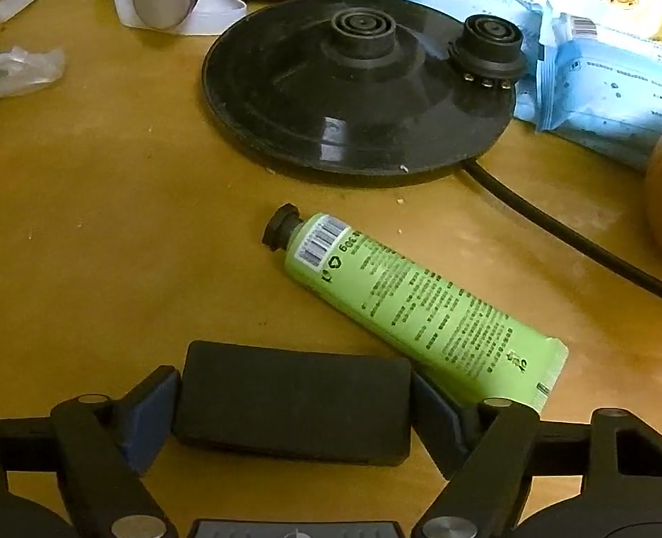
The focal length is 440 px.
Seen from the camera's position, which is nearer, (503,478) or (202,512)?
(503,478)

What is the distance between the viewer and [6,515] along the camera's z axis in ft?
0.15

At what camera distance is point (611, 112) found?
0.548 feet

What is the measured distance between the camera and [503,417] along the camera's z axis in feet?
0.29

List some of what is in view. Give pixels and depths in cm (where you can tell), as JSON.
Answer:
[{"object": "green tube", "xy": [417, 306], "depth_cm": 13.0}, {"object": "table", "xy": [90, 211]}, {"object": "black block", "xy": [291, 412], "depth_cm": 11.5}]

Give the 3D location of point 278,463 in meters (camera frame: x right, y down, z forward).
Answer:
(-0.016, 0.060, 0.126)

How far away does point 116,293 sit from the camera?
0.14 m

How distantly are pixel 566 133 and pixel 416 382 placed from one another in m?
0.15

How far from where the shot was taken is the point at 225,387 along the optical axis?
0.383ft

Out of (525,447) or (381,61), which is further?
(381,61)

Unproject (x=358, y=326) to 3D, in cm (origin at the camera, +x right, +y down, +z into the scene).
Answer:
(0.9, 1.9, 14.4)

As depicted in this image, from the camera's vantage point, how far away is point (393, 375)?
12.1 centimetres

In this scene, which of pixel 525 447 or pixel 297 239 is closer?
pixel 525 447

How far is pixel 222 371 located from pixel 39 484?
0.07m

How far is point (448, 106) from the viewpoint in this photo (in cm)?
17.4

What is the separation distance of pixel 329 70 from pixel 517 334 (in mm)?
128

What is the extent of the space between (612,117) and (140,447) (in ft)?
0.74

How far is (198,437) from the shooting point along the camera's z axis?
111 millimetres
